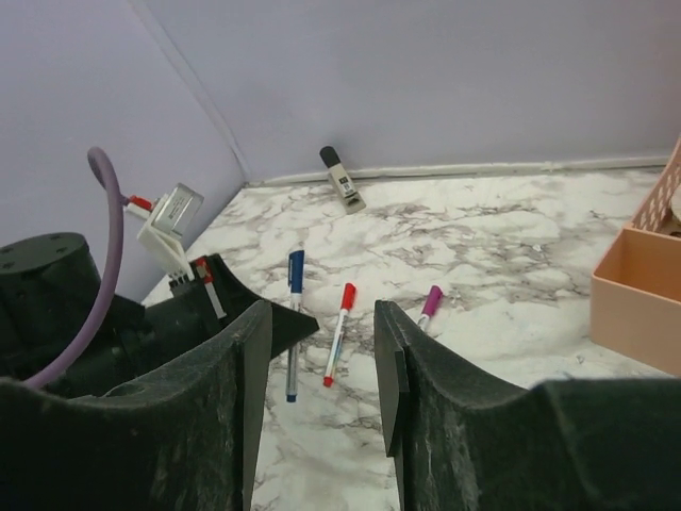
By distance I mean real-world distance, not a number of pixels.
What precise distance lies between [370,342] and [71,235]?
0.31 meters

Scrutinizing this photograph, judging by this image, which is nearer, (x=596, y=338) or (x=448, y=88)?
(x=596, y=338)

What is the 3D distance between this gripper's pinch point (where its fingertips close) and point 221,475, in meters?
0.08

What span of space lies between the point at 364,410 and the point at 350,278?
19.2 centimetres

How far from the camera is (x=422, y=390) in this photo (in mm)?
72

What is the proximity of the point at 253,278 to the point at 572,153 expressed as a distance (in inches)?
19.38

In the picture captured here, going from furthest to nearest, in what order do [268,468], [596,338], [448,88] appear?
[448,88], [268,468], [596,338]

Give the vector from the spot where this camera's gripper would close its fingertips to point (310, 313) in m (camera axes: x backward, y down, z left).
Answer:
(-0.389, 0.054, 0.035)

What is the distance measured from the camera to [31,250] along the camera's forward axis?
255 millimetres

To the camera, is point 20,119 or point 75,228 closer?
point 20,119

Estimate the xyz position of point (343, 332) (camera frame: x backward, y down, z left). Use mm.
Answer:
(-490, 88, -1)

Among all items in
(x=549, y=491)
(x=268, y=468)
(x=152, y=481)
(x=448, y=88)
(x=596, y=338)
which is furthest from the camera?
(x=448, y=88)

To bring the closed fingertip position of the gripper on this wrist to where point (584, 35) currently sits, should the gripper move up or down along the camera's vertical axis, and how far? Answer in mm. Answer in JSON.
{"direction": "up", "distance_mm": 271}

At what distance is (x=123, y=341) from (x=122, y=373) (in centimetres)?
2.1

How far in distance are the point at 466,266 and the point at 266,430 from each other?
29.1 cm

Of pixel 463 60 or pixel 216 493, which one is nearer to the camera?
pixel 216 493

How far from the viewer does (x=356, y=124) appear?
2.292 ft

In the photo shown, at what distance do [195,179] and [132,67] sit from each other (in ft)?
0.70

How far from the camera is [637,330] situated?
1.084 feet

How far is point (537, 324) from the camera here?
413 mm

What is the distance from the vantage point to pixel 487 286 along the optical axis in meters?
0.47

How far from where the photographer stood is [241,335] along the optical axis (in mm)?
106

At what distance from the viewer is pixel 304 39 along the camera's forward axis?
62.7 cm

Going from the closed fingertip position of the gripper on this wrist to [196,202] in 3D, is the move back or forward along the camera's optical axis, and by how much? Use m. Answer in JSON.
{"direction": "forward", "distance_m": 0.182}

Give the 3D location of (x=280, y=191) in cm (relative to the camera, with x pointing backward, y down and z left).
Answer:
(-81.3, -12.8, 12.0)

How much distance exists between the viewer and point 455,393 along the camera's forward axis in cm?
6.8

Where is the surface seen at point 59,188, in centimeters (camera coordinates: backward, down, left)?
(-61.2, -10.1, 41.9)
